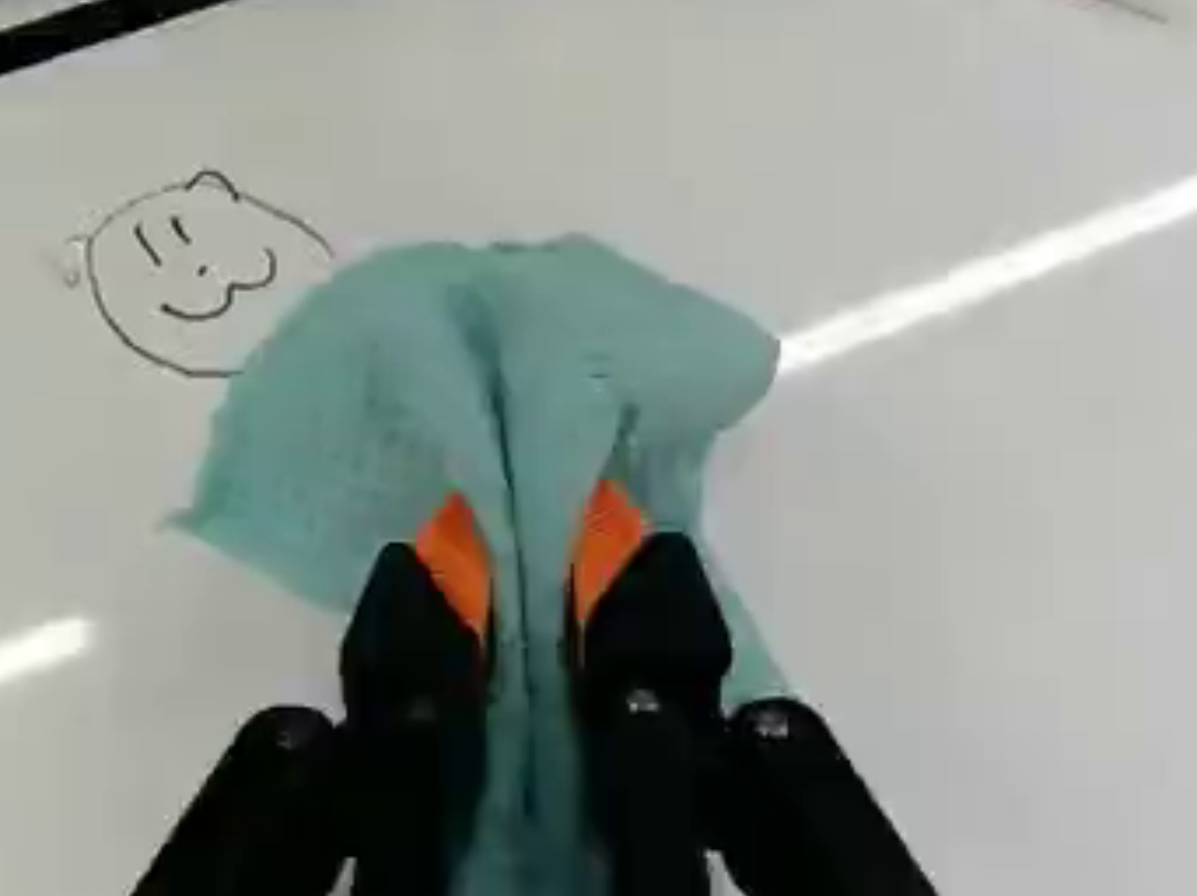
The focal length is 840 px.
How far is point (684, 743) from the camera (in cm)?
12.0
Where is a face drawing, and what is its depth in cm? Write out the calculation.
Position in the image: (204, 278)
Edge pixels: (125, 345), (257, 196)
Apparent size = sqrt((257 - 125)^2 + (345 - 196)^2) = 199 px
Actual size ≈ 8.6 cm
Depth = focal length * actual size / apparent size = 840 * 8.6 / 199 = 36.3 cm
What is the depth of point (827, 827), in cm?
10.7
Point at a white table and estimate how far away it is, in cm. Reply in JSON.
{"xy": [1132, 547], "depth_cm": 27.3}
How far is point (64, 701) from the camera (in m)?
0.270
